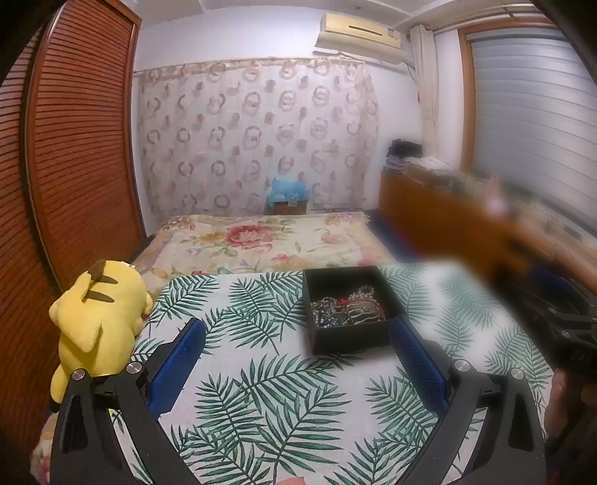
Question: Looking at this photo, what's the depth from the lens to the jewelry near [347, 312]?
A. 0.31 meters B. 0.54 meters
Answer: A

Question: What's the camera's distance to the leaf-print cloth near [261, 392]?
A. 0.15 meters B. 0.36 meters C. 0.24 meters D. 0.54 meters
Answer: C

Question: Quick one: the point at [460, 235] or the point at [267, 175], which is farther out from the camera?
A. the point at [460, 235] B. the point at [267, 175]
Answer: B

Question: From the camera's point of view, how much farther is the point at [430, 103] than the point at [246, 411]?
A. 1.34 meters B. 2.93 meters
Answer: A

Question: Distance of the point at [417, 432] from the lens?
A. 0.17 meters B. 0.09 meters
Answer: A

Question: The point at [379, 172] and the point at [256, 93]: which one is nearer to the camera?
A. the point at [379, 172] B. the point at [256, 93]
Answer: B

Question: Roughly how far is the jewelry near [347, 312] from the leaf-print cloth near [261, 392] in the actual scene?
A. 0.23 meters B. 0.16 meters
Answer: B

